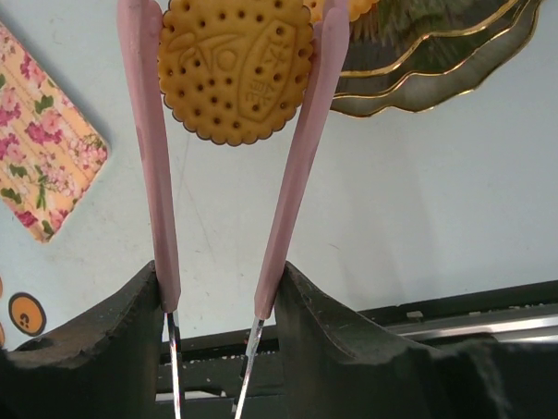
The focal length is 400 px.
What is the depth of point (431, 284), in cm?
40.3
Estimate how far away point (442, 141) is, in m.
0.36
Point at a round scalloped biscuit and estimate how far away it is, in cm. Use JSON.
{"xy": [236, 49], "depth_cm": 10.5}
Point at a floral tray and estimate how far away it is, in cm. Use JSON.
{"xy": [9, 118], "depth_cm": 56.9}
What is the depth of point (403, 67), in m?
0.34
